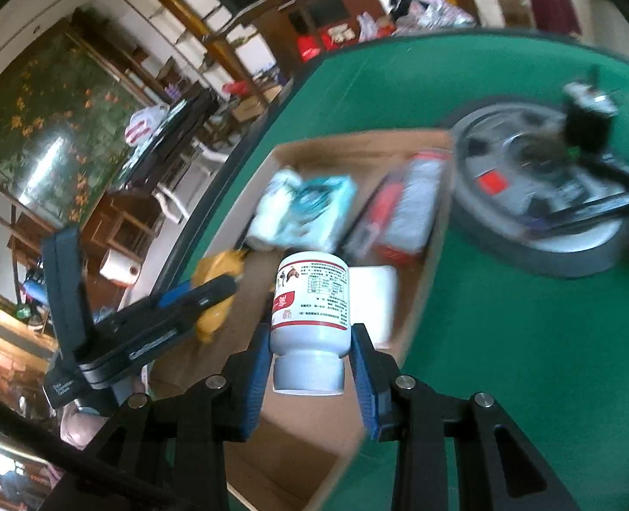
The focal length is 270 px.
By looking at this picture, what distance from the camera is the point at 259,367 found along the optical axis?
0.291ft

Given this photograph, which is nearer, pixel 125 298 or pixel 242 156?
pixel 242 156

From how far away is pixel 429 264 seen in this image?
15.0cm

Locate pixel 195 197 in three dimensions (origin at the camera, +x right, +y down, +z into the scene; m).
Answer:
(-0.990, -0.489, 2.052)

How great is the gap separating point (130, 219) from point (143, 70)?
1.756 metres

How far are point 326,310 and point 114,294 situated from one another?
2.720m

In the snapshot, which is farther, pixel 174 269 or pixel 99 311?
pixel 99 311

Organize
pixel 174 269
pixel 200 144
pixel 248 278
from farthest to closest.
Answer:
pixel 200 144 → pixel 174 269 → pixel 248 278

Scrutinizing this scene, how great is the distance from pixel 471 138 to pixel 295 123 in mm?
259

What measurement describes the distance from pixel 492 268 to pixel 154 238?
8.532 ft

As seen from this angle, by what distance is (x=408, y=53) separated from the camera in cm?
34.5

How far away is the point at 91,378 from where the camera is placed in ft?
0.323

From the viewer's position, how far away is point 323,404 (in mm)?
154

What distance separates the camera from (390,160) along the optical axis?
0.742 ft

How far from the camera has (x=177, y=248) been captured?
35.1 cm

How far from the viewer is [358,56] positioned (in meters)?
0.425

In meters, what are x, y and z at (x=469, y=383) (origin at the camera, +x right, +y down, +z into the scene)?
(0.089, 0.072, 0.122)

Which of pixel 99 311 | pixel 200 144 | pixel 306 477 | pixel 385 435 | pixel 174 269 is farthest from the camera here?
pixel 99 311

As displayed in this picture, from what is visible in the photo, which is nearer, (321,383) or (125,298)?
(321,383)

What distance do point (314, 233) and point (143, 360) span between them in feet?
0.489

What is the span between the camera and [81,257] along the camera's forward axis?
11.2 centimetres

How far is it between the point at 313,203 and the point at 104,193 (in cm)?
265.8

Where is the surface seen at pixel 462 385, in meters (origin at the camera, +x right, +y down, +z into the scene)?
(0.086, 0.073, 0.124)
